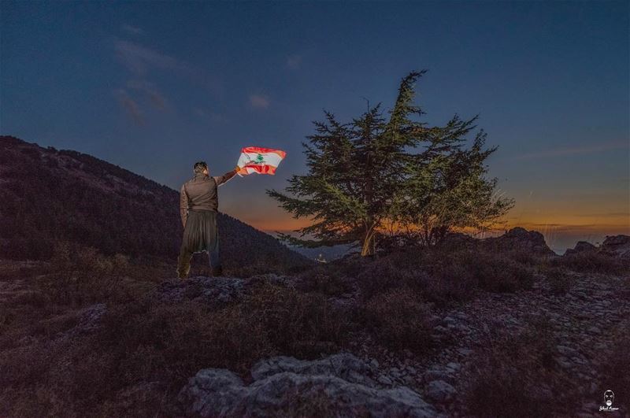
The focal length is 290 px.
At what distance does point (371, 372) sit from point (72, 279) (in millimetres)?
8492

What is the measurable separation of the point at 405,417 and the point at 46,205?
30116 millimetres

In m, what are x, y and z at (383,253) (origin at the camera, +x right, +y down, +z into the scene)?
(2.79, 1.81, 11.84)

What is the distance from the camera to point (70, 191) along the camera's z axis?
28.9 metres

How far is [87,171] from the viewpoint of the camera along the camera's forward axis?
38.3m

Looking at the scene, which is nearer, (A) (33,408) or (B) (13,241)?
(A) (33,408)

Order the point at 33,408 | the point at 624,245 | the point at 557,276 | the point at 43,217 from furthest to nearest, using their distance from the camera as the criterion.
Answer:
the point at 43,217, the point at 624,245, the point at 557,276, the point at 33,408

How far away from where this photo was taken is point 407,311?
4.66m

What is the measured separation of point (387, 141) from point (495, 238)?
602 cm

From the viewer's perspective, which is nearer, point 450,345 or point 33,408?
point 33,408

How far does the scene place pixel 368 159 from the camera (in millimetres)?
12461

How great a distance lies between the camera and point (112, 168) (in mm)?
46938

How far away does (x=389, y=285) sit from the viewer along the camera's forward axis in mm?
6191

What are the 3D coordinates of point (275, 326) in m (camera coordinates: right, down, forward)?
(-0.61, 1.80, 4.43)

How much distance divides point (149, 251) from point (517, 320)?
26.9m

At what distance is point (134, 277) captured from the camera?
1024 centimetres

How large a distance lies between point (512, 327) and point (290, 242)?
1055 cm

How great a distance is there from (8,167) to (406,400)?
38707mm

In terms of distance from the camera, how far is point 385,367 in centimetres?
381

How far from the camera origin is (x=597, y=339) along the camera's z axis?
4.10 metres

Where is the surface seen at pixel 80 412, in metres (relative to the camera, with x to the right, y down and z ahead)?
(-2.36, 2.04, 2.91)

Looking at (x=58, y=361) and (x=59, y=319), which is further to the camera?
(x=59, y=319)

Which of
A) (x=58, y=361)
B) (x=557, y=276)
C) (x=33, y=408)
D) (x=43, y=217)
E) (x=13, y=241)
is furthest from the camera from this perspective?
(x=43, y=217)
